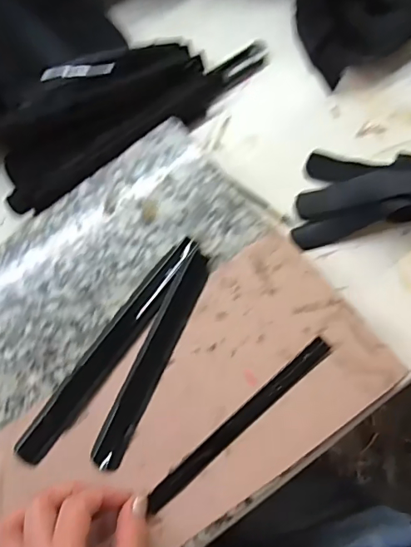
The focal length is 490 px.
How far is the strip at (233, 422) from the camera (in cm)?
35.4
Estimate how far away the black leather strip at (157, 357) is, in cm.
36.5
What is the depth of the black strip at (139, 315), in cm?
37.1
